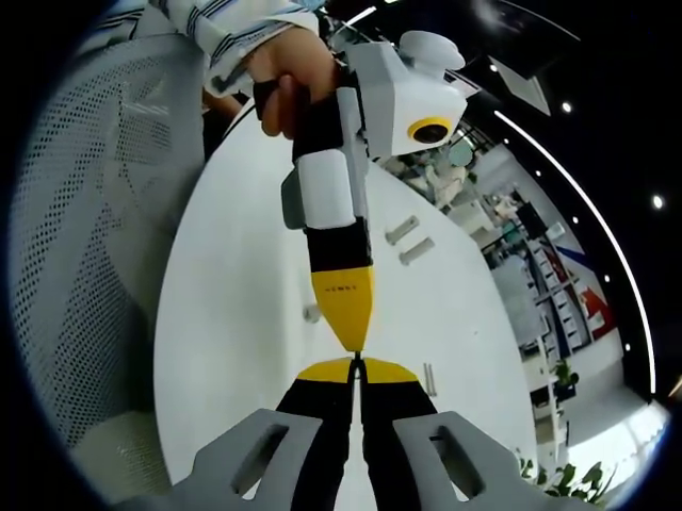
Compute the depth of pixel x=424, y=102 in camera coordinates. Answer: I'd say 91 millimeters.
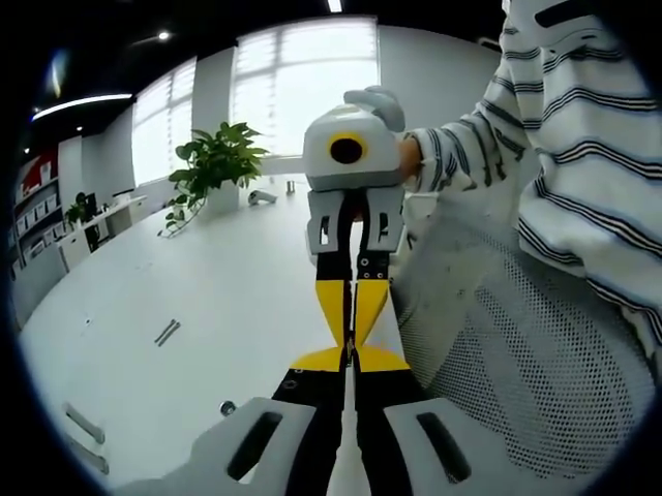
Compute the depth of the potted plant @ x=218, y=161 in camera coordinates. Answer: I'd say 627 millimeters.
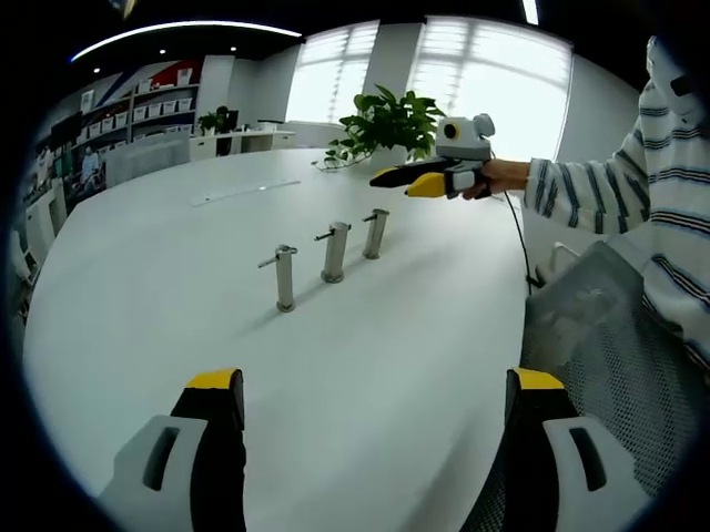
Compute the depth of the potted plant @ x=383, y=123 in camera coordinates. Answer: I'd say 715 millimeters.
